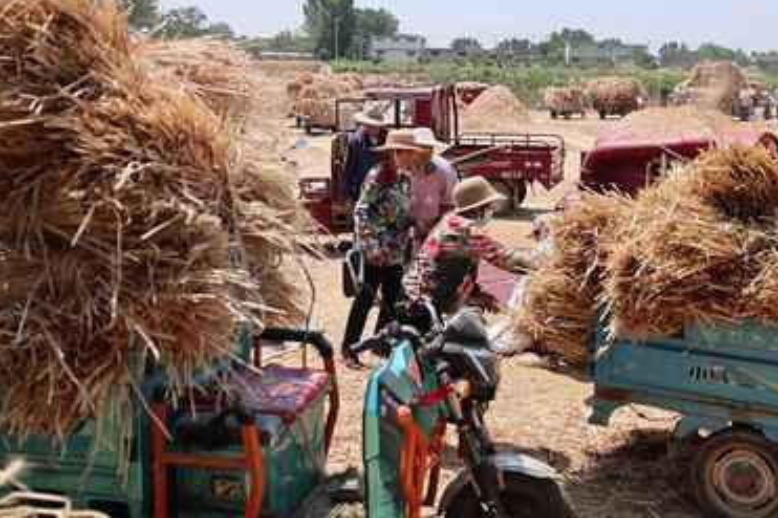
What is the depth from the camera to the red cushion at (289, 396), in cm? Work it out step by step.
Edges: (238, 380), (329, 388)
Real span parallel to the image plane ≈ 37.7 cm
Span in the image = sqrt((329 - 238)^2 + (388 - 380)^2) = 91 px
Focal length ≈ 960 px
Distance = focal length * real span / span in the image = 960 * 37.7 / 91 = 397.7 cm
